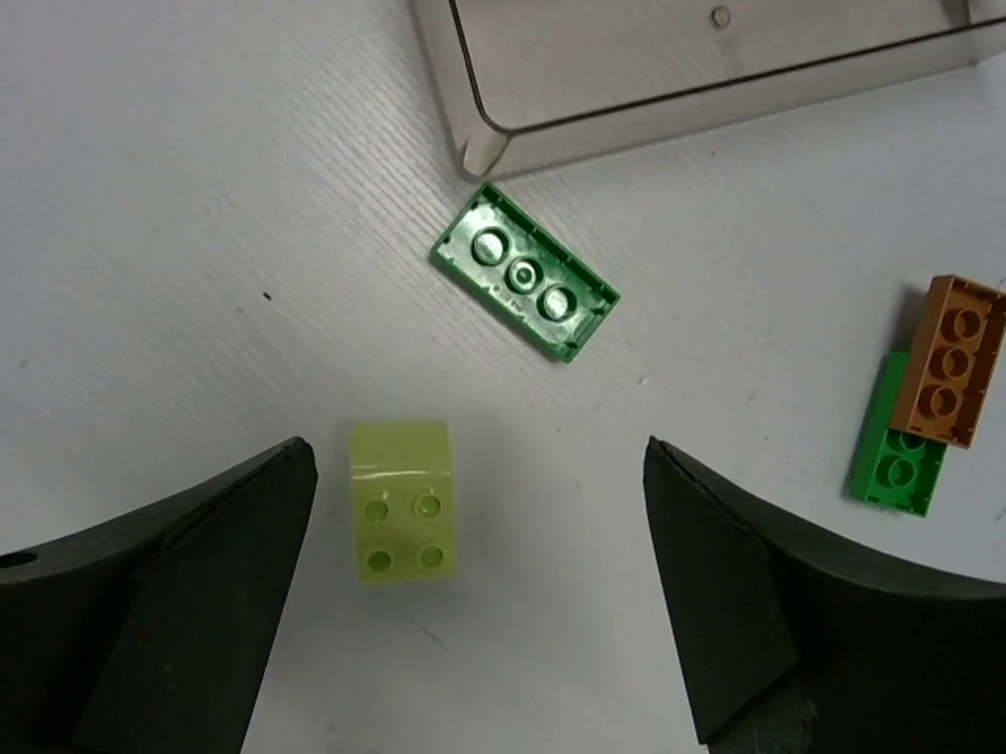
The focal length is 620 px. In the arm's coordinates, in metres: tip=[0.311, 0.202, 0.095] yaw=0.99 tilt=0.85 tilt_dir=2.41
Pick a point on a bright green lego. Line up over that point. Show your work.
Bright green lego: pixel (400, 462)
Going straight down, the gripper lands at: (448, 419)
Error right in the image ≈ -0.019 m
Error up in the image ≈ -0.010 m
Image right, in the arm's axes = (cos(yaw), sin(yaw)) = (cos(0.99), sin(0.99)) = (0.549, 0.836)
Image up, in the arm's axes = (-sin(yaw), cos(yaw)) = (-0.836, 0.549)
Move = error right × image right + error up × image up = -0.019 × (0.549, 0.836) + (-0.010) × (-0.836, 0.549) = (-0.002, -0.021) m
Goal = tip + move = (0.311, 0.202) + (-0.002, -0.021) = (0.309, 0.181) m
Distance to move = √((-0.002)² + (-0.021)²) = 0.021 m
Lined up already (within 0.02 m)? 0.021 ≥ 0.02, so no
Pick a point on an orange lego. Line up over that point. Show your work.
Orange lego: pixel (959, 336)
Going straight down, the gripper lands at: (448, 419)
Error right in the image ≈ 0.200 m
Error up in the image ≈ 0.033 m
Image right, in the arm's axes = (cos(yaw), sin(yaw)) = (cos(0.99), sin(0.99)) = (0.549, 0.836)
Image up, in the arm's axes = (-sin(yaw), cos(yaw)) = (-0.836, 0.549)
Move = error right × image right + error up × image up = 0.200 × (0.549, 0.836) + 0.033 × (-0.836, 0.549) = (0.082, 0.185) m
Goal = tip + move = (0.311, 0.202) + (0.082, 0.185) = (0.393, 0.387) m
Distance to move = √(0.082² + 0.185²) = 0.202 m
Lined up already (within 0.02 m)? 0.202 ≥ 0.02, so no
